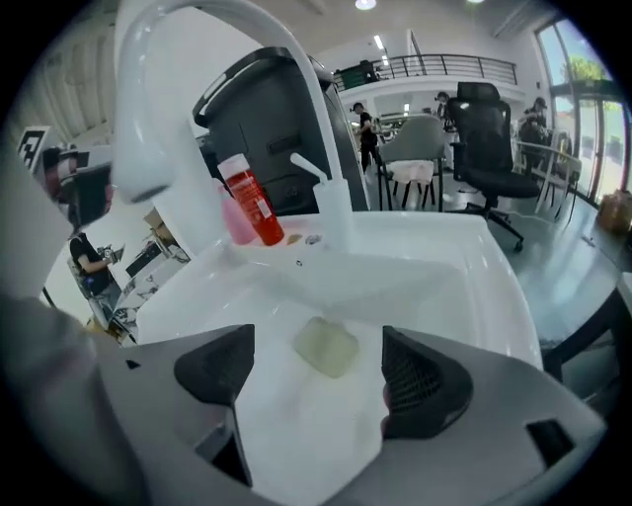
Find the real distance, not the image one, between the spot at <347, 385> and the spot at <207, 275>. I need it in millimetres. 461
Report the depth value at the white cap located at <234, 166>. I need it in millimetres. 232
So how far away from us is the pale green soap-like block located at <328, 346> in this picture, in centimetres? 26.5
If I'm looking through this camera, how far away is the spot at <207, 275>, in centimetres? 39.4
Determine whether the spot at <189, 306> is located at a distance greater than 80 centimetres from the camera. No.
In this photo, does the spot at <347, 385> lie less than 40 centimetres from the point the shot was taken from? Yes.
